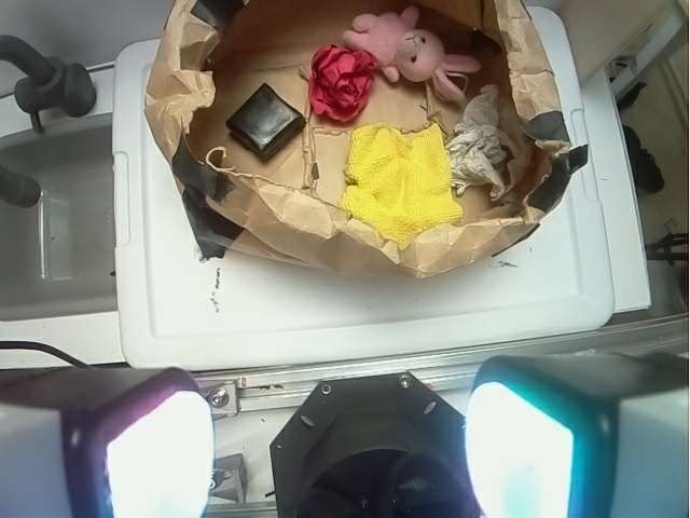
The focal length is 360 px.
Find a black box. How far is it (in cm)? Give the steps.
Pixel: (265, 120)
Endpoints: (244, 144), (286, 103)
Span in the image = √((286 - 244)² + (144 - 103)²) = 59 px
Physical span ≈ 4.8 cm
Depth = focal length · physical span / span in the image = 360 · 4.8 / 59 = 29.3 cm
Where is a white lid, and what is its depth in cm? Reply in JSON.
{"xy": [357, 303], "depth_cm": 29.0}
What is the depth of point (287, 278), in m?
0.293
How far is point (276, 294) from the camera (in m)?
0.292
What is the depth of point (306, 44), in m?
0.307
